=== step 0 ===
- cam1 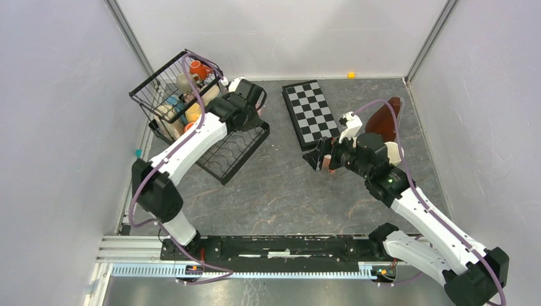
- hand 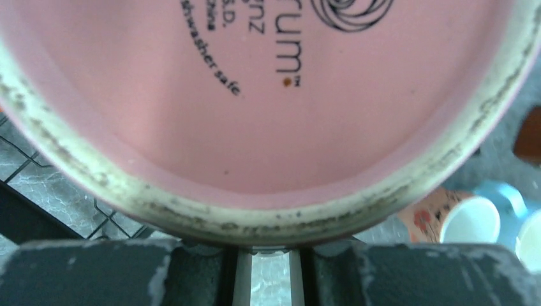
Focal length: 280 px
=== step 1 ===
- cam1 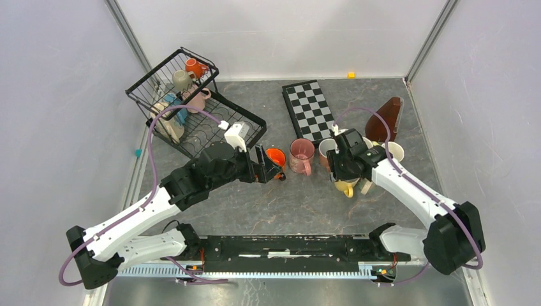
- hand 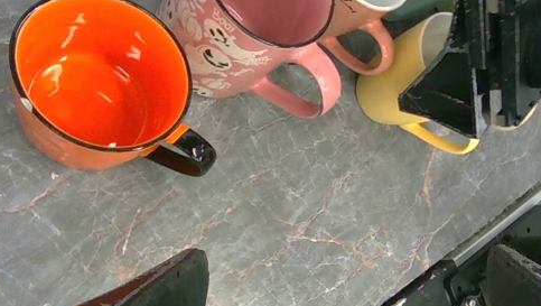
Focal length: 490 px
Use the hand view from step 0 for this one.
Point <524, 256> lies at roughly 32.1 cm from the camera.
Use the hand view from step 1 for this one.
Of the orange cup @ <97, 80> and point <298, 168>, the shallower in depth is the orange cup @ <97, 80>.
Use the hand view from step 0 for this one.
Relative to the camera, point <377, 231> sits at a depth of 40.1 cm.
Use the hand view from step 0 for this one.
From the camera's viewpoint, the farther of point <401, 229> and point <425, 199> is point <401, 229>.
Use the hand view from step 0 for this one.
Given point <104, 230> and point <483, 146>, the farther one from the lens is point <483, 146>.
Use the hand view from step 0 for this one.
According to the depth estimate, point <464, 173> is 41.9 cm from the camera.
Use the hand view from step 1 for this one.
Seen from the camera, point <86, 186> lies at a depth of 34.6 cm.
